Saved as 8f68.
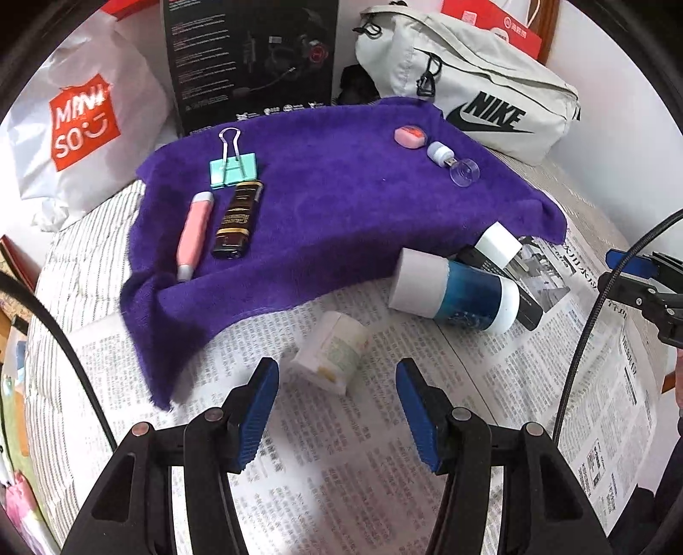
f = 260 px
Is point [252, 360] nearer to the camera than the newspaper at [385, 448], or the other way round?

Closer: the newspaper at [385, 448]

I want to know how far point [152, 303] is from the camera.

About 10.4 centimeters from the camera.

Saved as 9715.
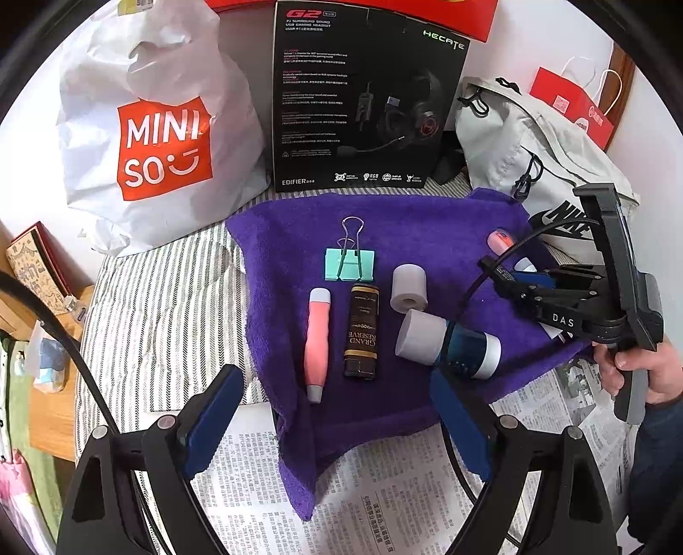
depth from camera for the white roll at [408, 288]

I'd estimate 19.6 centimeters.

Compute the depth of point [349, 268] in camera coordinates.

Its depth is about 22.3 centimeters.

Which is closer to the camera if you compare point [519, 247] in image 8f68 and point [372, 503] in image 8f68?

Closer: point [372, 503] in image 8f68

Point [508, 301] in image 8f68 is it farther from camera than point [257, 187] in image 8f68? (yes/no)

No

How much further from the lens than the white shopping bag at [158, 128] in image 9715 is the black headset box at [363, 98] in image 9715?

Close to 8.8 centimeters.

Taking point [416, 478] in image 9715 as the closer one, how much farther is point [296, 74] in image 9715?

I'd say 3.7 centimeters.

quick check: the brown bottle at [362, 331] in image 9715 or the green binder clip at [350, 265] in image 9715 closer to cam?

That would be the brown bottle.

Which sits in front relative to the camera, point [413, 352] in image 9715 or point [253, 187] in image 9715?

It looks like point [413, 352] in image 9715 is nearer.

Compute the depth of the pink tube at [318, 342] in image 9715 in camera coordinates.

Depth: 18.1 centimeters.

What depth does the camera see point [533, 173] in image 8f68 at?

29.1 centimeters, roughly.

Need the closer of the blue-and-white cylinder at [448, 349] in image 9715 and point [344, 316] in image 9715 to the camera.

Should be the blue-and-white cylinder at [448, 349] in image 9715.

